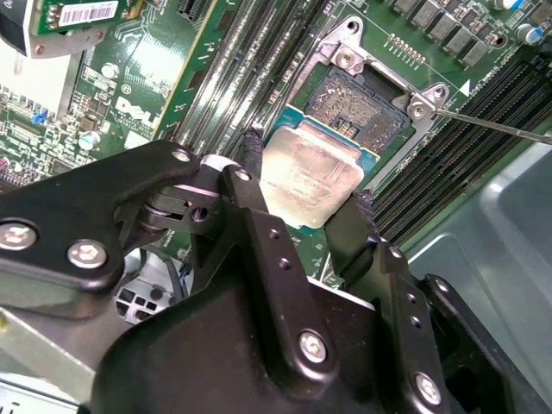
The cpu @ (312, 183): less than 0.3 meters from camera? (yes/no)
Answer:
yes
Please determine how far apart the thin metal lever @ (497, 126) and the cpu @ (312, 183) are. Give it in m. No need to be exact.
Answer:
0.08 meters
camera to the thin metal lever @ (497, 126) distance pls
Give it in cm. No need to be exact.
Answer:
14 centimeters
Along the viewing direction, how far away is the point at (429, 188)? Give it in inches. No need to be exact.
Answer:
8 inches
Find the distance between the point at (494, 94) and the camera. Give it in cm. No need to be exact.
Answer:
17 centimeters
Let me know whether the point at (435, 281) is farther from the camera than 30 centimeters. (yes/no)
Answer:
no
